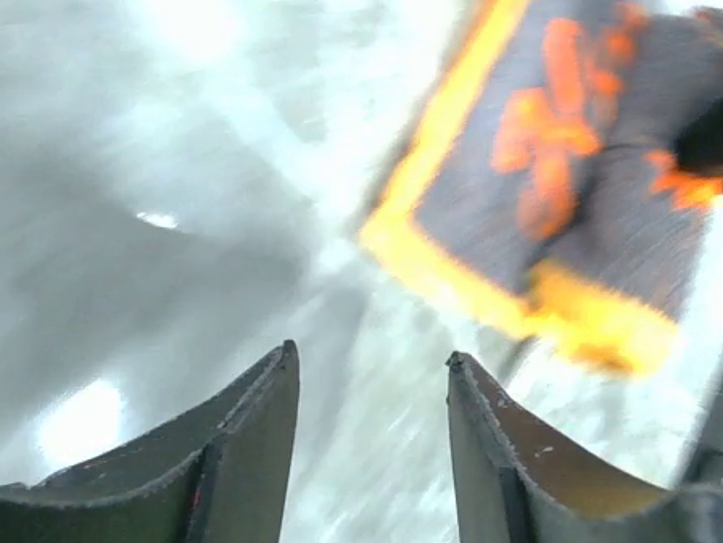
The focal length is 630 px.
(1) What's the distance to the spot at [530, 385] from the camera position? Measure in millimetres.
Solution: Approximately 258 millimetres.
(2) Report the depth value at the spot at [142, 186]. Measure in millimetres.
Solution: Approximately 153 millimetres.
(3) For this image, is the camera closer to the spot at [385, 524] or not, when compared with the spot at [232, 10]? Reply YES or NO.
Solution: NO.
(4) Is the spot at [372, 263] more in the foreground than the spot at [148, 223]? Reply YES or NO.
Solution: NO.
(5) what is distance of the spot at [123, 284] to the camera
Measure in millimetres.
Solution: Approximately 155 millimetres.
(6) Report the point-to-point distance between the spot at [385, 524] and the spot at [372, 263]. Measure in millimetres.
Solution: Approximately 99 millimetres.
